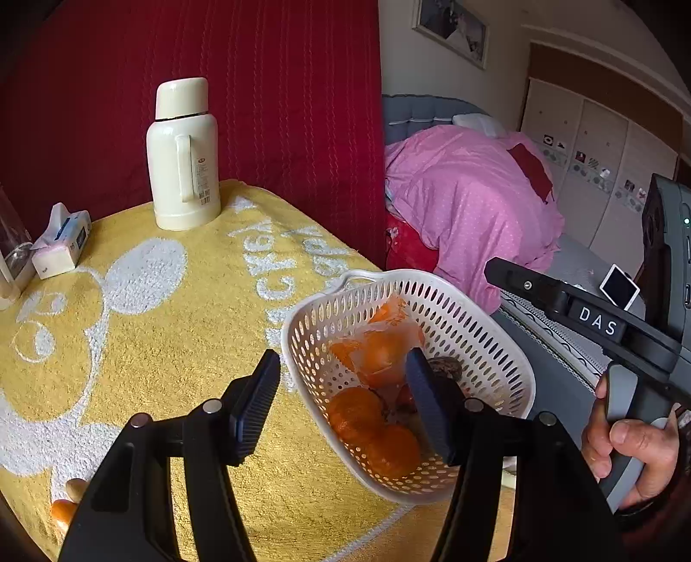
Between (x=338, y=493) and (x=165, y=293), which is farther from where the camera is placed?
(x=165, y=293)

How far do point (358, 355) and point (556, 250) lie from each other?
6.128 ft

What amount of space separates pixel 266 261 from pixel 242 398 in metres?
0.28

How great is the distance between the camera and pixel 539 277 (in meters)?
0.12

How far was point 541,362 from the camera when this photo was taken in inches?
32.22

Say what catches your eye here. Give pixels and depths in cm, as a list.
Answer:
- yellow towel [173,329]: 23.2 cm
- white perforated basket [488,342]: 20.7 cm

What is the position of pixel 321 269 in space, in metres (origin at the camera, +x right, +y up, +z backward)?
(-0.027, 0.021, -0.340)

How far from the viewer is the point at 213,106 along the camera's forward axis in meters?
0.68

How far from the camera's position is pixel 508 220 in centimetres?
86.0

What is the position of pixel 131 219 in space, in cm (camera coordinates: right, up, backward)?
(-39.5, 12.3, -36.9)

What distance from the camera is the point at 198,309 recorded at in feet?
0.84

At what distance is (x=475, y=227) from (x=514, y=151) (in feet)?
3.50

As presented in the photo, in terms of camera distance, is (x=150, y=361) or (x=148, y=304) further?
(x=148, y=304)

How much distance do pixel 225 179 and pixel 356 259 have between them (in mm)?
694

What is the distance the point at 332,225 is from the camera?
3.666ft

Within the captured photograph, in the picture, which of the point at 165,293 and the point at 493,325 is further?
the point at 165,293

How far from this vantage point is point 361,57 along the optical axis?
87.2cm

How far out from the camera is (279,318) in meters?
0.27
